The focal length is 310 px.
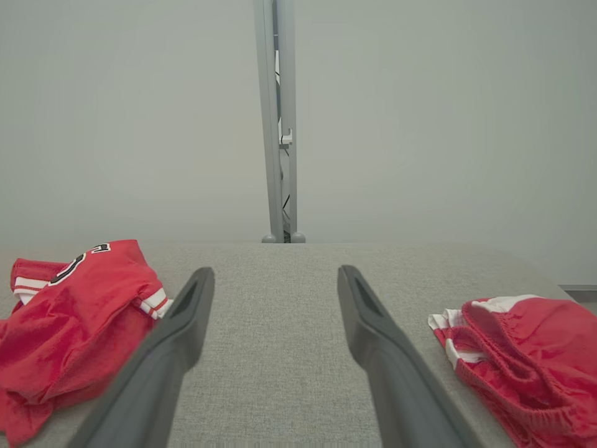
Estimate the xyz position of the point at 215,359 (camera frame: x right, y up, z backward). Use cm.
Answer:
(-7.8, -12.8, -27.4)

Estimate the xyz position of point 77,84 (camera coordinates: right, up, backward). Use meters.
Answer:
(-0.491, 0.312, -0.661)

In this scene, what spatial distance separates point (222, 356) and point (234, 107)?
56.9cm

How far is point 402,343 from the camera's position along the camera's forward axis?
0.075 meters

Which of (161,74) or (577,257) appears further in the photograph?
(577,257)

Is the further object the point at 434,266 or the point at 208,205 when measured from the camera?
the point at 208,205

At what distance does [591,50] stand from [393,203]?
477mm

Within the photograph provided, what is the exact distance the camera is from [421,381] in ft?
0.213

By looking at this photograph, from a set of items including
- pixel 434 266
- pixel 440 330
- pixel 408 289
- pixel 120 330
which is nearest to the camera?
pixel 120 330

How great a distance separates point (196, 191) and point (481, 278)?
62.7cm

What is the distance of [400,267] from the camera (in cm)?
43.6

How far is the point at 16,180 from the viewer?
0.740 metres

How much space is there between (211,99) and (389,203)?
48.4cm

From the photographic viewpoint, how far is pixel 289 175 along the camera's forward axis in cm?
76.9

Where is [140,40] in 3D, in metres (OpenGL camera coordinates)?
(-0.326, 0.380, -0.633)

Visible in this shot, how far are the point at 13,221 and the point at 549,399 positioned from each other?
1.137 m

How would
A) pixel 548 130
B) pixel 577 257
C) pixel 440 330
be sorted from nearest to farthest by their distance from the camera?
pixel 440 330
pixel 548 130
pixel 577 257

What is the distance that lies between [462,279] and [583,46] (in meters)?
0.594

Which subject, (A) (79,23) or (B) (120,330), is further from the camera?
(A) (79,23)

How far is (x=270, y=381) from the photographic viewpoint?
25.5 cm

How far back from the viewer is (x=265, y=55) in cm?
65.6

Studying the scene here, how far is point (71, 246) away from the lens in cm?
52.6

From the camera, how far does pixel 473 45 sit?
64.9 cm
